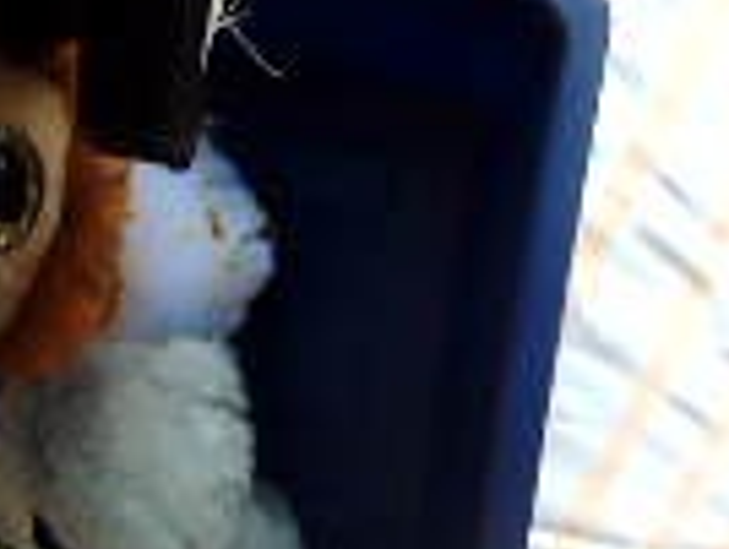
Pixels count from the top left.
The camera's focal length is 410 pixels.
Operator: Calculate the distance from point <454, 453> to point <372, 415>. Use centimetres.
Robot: About 6.2 centimetres
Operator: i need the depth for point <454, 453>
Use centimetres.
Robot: About 14.1 centimetres
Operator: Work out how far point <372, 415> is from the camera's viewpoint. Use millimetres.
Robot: About 198 millimetres
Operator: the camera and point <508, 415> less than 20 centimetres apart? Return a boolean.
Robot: True
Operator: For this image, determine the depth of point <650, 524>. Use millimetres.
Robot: About 187 millimetres
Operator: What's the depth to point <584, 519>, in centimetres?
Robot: About 19.3 centimetres
